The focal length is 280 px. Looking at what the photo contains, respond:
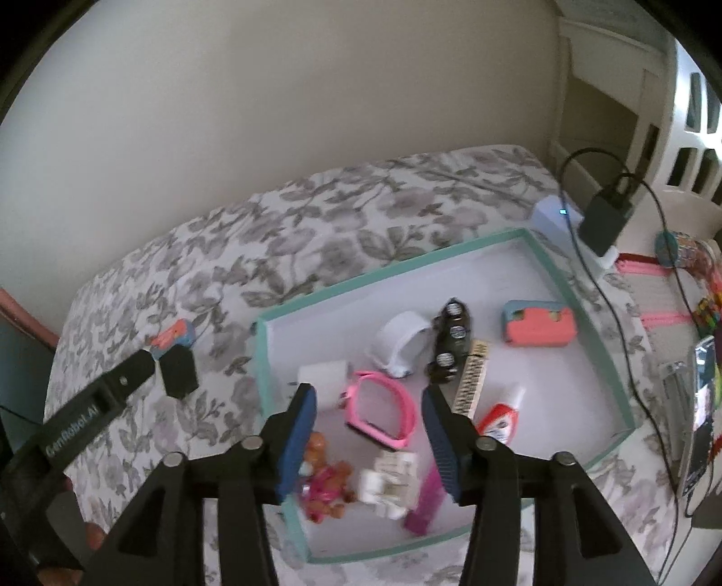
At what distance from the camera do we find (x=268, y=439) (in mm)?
79

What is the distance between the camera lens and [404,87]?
0.326m

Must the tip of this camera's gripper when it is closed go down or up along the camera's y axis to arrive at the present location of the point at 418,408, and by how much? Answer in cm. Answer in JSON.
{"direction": "down", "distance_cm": 3.8}

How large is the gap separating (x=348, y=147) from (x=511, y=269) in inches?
13.60

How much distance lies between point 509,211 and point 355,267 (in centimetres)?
21.0

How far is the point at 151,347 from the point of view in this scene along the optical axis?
1.046ft

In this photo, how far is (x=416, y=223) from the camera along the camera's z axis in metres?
0.315

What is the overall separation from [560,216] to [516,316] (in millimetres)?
154

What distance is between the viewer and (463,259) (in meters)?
0.267

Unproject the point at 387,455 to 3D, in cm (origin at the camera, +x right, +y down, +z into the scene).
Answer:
(1.6, 10.1, 18.5)

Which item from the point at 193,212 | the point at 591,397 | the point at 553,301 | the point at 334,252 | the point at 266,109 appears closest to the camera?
the point at 591,397

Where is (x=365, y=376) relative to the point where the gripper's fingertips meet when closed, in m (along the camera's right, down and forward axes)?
(-0.002, 0.007, 0.075)

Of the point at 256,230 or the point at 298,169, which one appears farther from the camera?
the point at 298,169

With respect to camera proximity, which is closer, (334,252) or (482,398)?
(482,398)

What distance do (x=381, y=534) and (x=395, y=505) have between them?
55mm

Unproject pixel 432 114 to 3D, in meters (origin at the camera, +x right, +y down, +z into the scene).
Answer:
(0.113, -0.345, 0.368)

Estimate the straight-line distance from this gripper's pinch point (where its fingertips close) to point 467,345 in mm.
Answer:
115

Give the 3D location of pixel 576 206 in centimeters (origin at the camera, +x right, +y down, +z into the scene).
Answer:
(30.0, -15.9, 28.8)

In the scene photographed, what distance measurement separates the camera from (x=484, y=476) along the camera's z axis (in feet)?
0.212

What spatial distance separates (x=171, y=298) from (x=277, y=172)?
28.8 centimetres

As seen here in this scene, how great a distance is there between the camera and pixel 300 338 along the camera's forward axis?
0.270 meters

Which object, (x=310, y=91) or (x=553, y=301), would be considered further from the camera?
(x=310, y=91)

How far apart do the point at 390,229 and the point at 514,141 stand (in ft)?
1.190

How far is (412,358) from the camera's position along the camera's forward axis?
239mm

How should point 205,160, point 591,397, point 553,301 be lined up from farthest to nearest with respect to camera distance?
point 205,160 → point 553,301 → point 591,397

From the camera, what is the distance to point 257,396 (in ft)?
0.833

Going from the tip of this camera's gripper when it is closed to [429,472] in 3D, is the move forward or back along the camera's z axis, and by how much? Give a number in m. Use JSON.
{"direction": "forward", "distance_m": 0.058}
